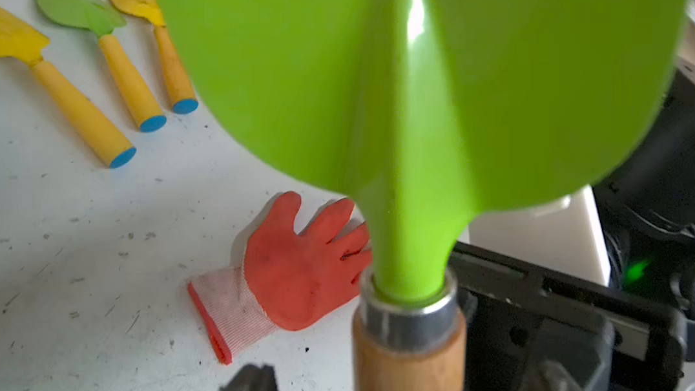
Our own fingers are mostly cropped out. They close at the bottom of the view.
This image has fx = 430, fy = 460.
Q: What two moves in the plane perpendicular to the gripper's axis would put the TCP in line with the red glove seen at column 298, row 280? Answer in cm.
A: 9.9 cm to the left / 20.8 cm down
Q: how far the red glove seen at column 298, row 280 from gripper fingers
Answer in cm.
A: 33.9 cm
